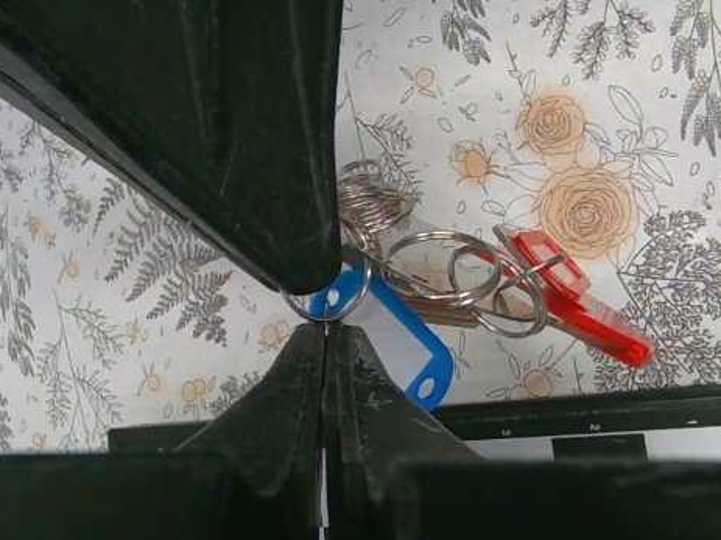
The camera sees the spot at pixel [360, 131] at a depth of 33cm.
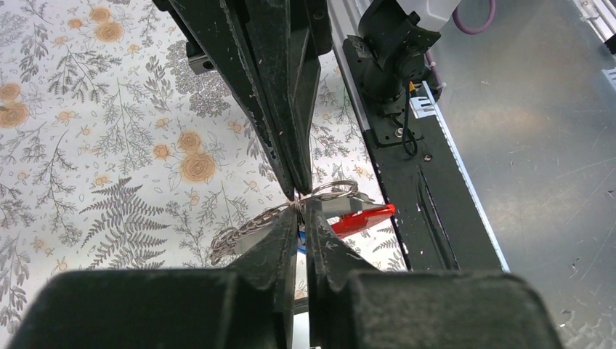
The camera sees the spot at pixel [485, 18] at a depth of 57cm.
